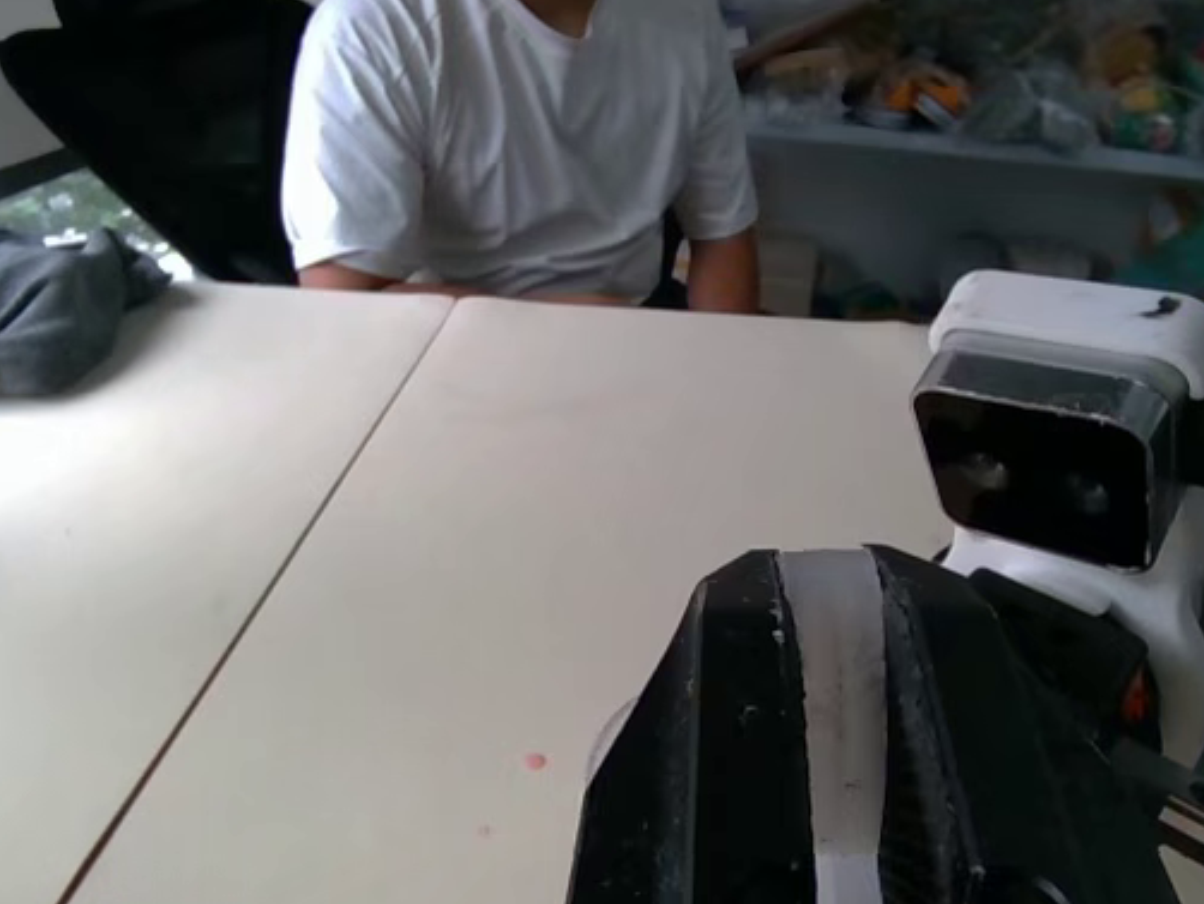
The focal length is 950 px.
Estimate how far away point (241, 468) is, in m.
0.50
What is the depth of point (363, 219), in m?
0.88
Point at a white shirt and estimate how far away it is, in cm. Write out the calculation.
Location: (500, 154)
Edge pixels: (291, 117), (739, 117)
Size in the image = 739 - 291 = 448 px
Real size: about 48.2 cm
Depth = focal length * real size / size in the image = 950 * 48.2 / 448 = 102.2 cm
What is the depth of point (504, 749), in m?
0.36
